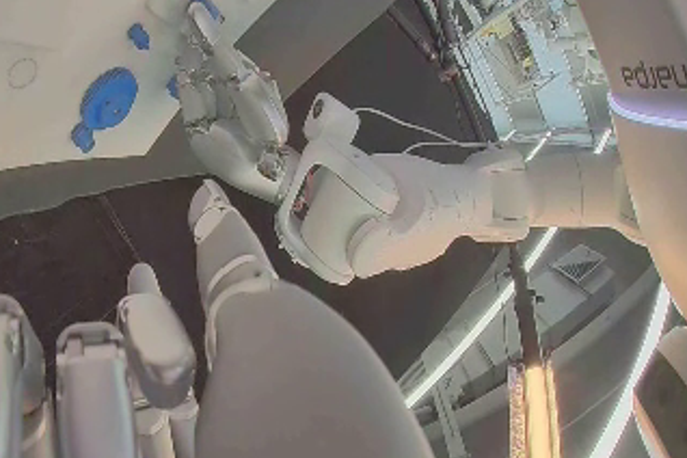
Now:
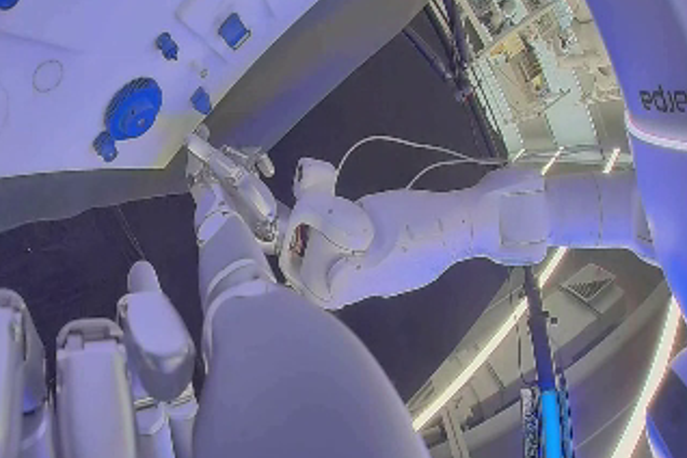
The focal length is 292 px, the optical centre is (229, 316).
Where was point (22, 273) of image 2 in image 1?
[10, 265]
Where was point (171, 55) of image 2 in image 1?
[143, 44]
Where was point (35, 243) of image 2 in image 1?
[22, 235]
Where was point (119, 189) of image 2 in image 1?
[100, 177]
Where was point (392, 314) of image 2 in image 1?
[380, 293]
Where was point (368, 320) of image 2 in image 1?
[356, 299]
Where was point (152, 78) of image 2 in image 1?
[126, 68]
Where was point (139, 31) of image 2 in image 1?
[109, 24]
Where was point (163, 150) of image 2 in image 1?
[142, 137]
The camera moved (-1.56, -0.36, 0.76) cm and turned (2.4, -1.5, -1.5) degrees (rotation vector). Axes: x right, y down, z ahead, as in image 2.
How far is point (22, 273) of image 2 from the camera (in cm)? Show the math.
Match in image 1: (10, 265)
Lens distortion: too large to triangulate
Estimated depth ≈ 64.0 cm
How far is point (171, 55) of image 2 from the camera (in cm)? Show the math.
Match in image 1: (143, 44)
Lens distortion: too large to triangulate
Estimated depth ≈ 20.6 cm
